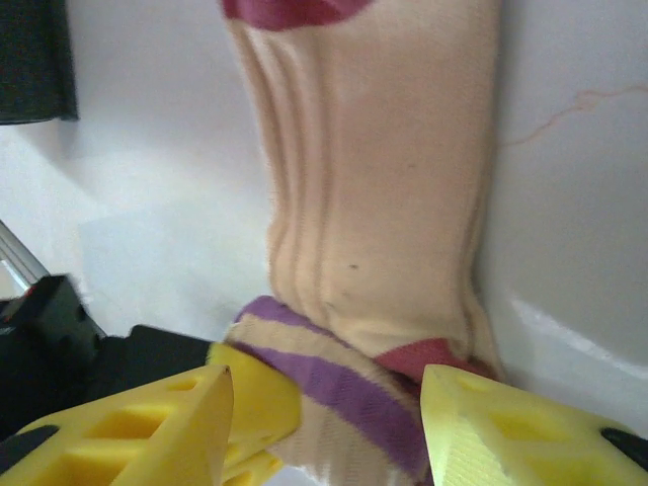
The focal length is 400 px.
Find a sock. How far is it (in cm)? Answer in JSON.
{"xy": [358, 435], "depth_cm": 11.7}
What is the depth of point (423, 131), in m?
0.104
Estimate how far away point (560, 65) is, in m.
0.084
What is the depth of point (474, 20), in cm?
8.8
